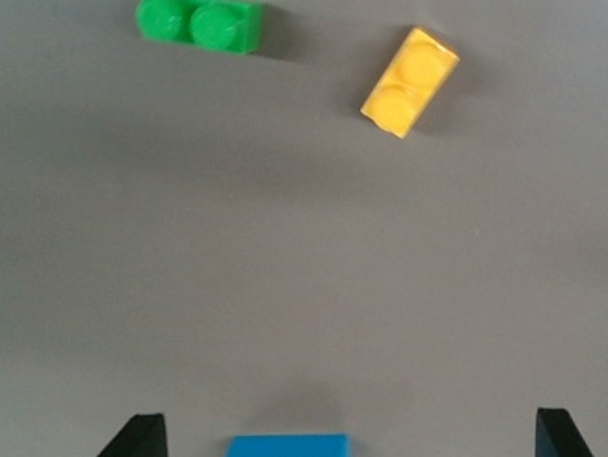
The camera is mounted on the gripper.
<question>Numbering them 1 and 2 from the left in this photo, which gets number 1, the block seen at (423, 63) or the green brick seen at (216, 23)?
A: the block B: the green brick</question>
<answer>B</answer>
<question>Suppose the block seen at (423, 63) and the green brick seen at (216, 23) swapped spots. In the image, which side of the green brick seen at (216, 23) would the block seen at (423, 63) then be on: right or left?
A: right B: left</question>
<answer>B</answer>
